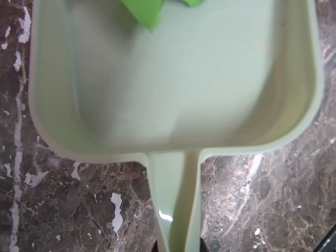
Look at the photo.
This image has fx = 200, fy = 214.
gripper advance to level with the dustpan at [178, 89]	0.05 meters
